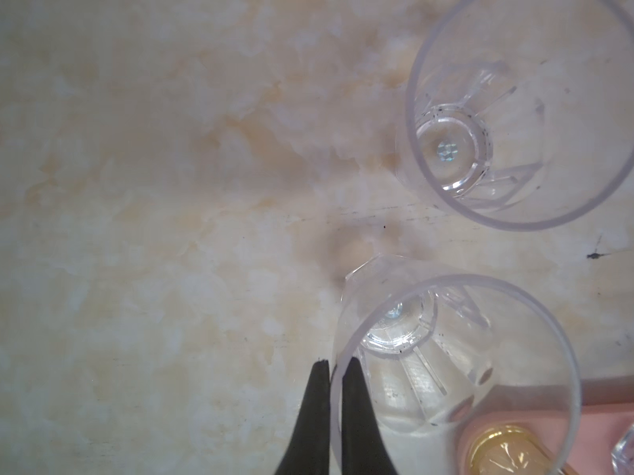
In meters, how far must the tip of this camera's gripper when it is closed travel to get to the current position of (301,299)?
0.103

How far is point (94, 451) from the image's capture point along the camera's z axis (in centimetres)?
23.1

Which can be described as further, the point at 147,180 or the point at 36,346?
the point at 36,346

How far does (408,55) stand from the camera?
172 mm

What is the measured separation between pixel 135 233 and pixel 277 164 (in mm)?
120

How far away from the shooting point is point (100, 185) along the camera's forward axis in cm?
21.0

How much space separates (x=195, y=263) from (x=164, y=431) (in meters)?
0.128

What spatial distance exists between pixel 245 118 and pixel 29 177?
176 mm

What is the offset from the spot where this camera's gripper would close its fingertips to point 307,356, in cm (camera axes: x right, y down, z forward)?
(-1.1, 3.5, 10.5)

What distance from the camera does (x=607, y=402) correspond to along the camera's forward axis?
0.176 metres

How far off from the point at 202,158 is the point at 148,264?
3.41 inches

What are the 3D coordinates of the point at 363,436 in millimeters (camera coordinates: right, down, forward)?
(11, 43, 62)

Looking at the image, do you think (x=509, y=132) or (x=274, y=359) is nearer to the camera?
(x=509, y=132)

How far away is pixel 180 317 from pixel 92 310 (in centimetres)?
7.2

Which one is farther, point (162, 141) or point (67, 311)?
point (67, 311)

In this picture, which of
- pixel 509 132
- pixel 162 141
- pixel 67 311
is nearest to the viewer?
pixel 509 132

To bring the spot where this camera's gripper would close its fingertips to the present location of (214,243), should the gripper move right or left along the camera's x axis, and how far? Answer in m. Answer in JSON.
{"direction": "left", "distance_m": 0.081}

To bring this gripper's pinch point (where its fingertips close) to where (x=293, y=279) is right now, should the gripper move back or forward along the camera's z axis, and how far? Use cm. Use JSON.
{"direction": "forward", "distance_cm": 10.1}

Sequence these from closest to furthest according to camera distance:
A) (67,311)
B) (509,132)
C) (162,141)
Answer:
(509,132)
(162,141)
(67,311)

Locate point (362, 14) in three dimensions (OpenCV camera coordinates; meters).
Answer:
(0.031, -0.143, 0.174)

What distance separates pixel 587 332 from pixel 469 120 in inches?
6.19

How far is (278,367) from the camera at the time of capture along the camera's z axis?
0.205 m

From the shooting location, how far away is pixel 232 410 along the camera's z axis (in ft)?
0.698

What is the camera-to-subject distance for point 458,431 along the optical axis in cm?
19.0

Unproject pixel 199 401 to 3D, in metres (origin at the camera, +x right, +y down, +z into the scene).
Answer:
(-0.090, 0.118, 0.216)

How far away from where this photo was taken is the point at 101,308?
0.719 feet

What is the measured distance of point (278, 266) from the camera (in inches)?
7.78
